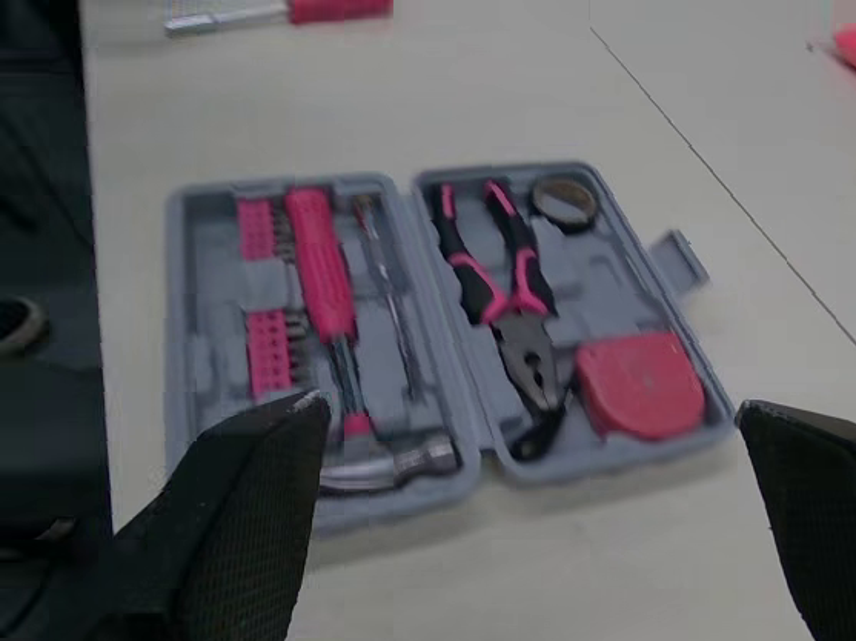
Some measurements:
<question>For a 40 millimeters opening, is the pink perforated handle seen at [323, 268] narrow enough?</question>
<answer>Yes.</answer>
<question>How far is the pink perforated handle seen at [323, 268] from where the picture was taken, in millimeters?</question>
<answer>294 millimeters.</answer>
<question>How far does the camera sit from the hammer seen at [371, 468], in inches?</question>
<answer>9.4 inches.</answer>
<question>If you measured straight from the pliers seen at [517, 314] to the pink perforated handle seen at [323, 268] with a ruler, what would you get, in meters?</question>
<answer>0.098 meters.</answer>
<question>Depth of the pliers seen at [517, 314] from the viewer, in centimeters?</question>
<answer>30.6 centimeters.</answer>
